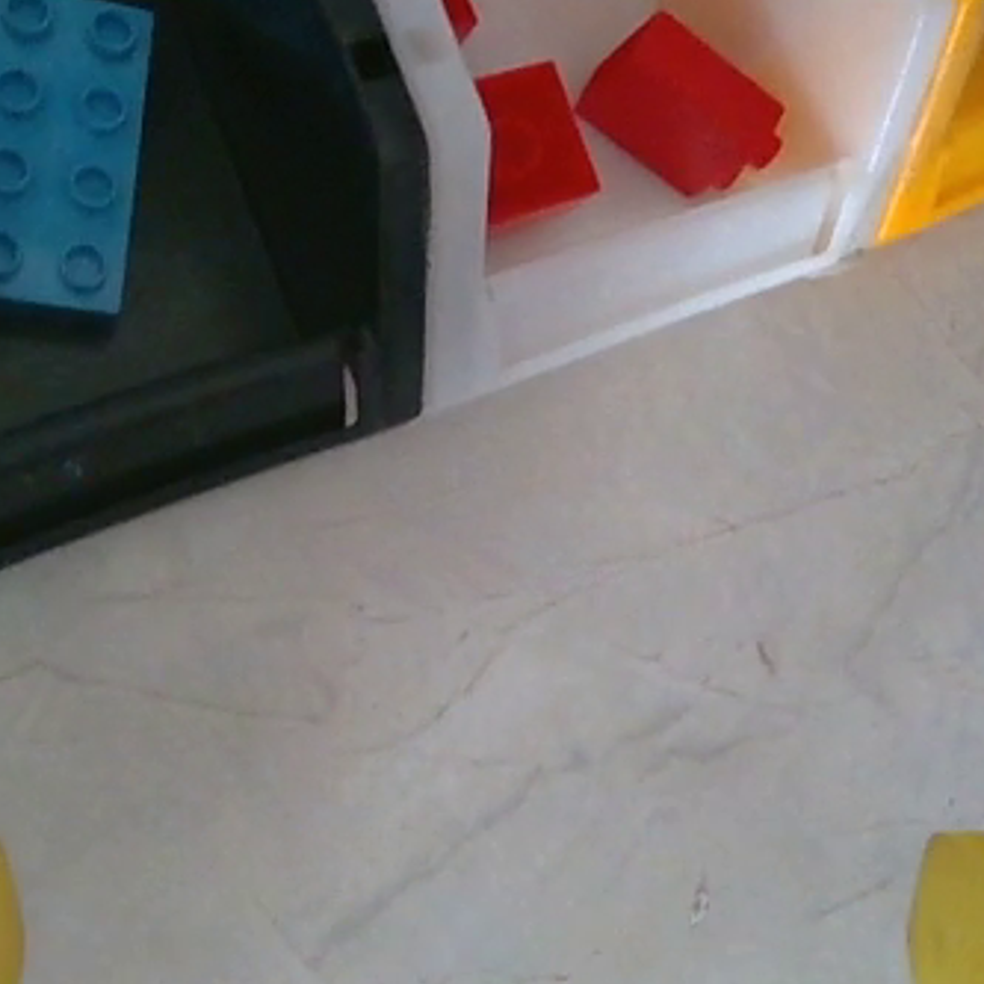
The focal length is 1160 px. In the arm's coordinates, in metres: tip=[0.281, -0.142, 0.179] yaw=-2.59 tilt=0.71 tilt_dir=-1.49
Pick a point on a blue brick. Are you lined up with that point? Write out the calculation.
Blue brick: at (48, 184)
Spot straight below the gripper: (179, 745)
Error right in the picture: about -0.032 m
Error up in the picture: about 0.109 m
Picture right, in the arm's axes = (cos(yaw), sin(yaw)) = (cos(-2.59), sin(-2.59)) = (-0.852, -0.524)
Picture up, in the arm's axes = (-sin(yaw), cos(yaw)) = (0.524, -0.852)
Move = error right * picture right + error up * picture up = -0.032 * (-0.852, -0.524) + 0.109 * (0.524, -0.852) = (0.084, -0.076) m
New position = tip + move = (0.281, -0.142) + (0.084, -0.076) = (0.365, -0.218) m
Distance to move = sqrt(0.084^2 + (-0.076)^2) = 0.113 m
Lined up (within 0.02 m)? 0.113 >= 0.02, so no
